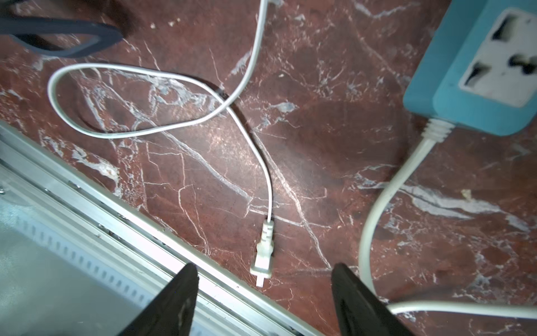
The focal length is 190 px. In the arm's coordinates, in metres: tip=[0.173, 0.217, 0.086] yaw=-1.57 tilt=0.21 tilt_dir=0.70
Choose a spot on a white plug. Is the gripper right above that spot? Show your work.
White plug: at (261, 266)
Spot straight below the gripper: (276, 196)
Error right in the image ≈ -0.010 m
Error up in the image ≈ -0.054 m
Image right, in the arm's axes = (cos(yaw), sin(yaw)) = (cos(-1.57), sin(-1.57)) = (0.001, -1.000)
Image up, in the arm's axes = (-sin(yaw), cos(yaw)) = (1.000, 0.001)
Move = error right × image right + error up × image up = -0.010 × (0.001, -1.000) + (-0.054) × (1.000, 0.001) = (-0.054, 0.010) m
Goal = tip + move = (0.173, 0.217) + (-0.054, 0.010) = (0.119, 0.227) m
Length of the move = √((-0.054)² + 0.010²) = 0.055 m
Lined up (within 0.02 m)? 0.055 ≥ 0.02, so no
